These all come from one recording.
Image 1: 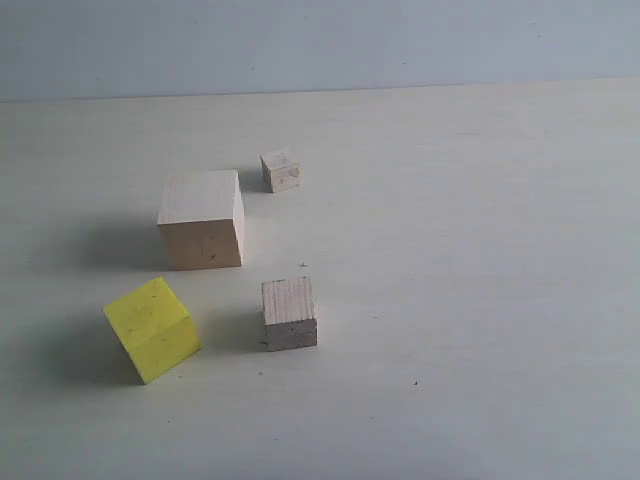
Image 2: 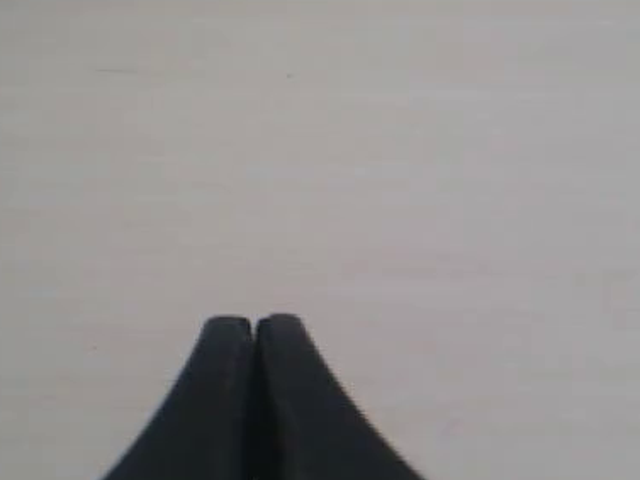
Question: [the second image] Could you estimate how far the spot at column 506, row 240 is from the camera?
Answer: ~43.6 centimetres

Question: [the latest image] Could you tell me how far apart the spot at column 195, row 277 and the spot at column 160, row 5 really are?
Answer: ~29.9 centimetres

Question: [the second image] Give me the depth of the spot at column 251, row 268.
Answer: ~39.9 centimetres

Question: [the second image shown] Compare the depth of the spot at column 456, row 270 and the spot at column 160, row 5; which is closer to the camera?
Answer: the spot at column 456, row 270

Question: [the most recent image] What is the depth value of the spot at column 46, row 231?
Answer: ~40.4 centimetres

